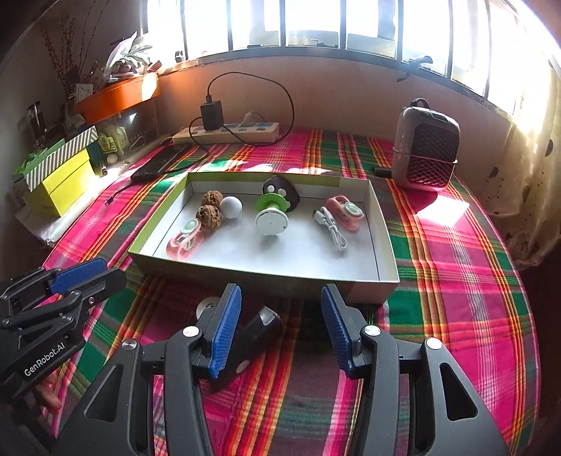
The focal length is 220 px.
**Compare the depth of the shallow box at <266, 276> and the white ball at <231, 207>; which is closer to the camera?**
The shallow box

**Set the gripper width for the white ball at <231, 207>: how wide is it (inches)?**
1.1 inches

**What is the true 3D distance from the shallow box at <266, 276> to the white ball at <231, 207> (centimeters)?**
11.2 centimeters

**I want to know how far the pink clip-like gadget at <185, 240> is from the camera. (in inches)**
7.8 inches

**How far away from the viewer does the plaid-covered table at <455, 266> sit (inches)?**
7.5 inches

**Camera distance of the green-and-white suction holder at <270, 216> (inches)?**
8.4 inches

